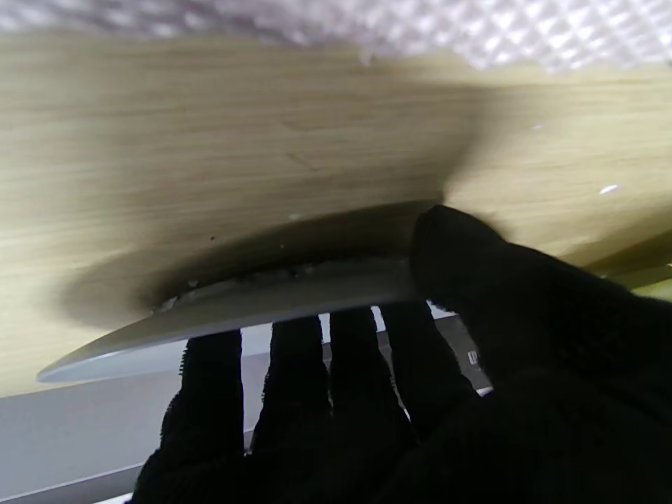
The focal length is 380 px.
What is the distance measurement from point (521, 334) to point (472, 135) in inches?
1.78

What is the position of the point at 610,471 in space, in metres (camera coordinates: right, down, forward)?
(0.033, 0.027, 0.045)

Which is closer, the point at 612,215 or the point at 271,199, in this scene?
the point at 271,199

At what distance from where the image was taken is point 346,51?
56 mm

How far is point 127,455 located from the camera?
521 mm

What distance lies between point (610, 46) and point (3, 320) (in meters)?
0.197

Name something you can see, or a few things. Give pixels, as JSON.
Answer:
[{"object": "plate", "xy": [236, 316]}]

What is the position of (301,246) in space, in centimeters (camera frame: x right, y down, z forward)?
(-1.1, -0.2, 12.7)

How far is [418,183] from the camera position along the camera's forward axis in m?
0.101

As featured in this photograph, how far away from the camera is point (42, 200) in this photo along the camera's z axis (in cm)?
7.7

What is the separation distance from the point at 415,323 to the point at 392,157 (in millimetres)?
50

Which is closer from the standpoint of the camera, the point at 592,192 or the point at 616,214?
the point at 592,192

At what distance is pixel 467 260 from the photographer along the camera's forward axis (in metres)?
0.077

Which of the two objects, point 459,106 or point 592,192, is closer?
point 459,106

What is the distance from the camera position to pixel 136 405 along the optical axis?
21.00 inches

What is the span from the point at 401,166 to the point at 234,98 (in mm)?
44

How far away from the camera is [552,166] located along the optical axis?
107mm

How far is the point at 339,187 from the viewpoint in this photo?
0.095 m
